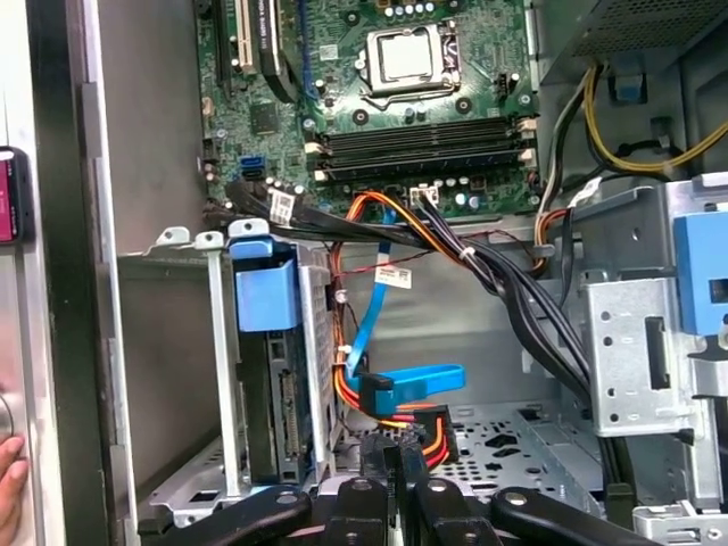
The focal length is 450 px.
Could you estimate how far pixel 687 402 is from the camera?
0.569 feet

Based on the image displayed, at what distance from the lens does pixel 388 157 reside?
12.54 inches

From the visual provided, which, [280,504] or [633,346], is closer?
[280,504]

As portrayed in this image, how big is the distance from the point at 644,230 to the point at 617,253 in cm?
2.7

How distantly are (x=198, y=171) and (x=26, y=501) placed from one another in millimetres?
310

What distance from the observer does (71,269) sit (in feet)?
0.595

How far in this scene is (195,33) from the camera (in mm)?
343

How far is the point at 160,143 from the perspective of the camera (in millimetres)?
279

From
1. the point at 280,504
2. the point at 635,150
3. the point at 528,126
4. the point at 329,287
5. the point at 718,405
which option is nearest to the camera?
the point at 280,504

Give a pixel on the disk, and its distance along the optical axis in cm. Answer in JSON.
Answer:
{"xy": [280, 393], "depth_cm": 19.6}

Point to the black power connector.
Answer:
(430, 436)

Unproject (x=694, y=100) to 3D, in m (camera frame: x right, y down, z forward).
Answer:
(0.232, -0.125, 0.311)

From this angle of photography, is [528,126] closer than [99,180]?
No

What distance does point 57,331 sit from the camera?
18.2 cm

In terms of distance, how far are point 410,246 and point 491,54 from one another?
0.157 metres

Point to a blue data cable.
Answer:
(410, 383)

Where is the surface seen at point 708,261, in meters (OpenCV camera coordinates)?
(0.128, -0.007, 0.165)

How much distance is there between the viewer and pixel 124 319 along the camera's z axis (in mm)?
230

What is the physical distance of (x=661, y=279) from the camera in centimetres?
17.4

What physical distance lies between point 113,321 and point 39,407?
0.855 feet
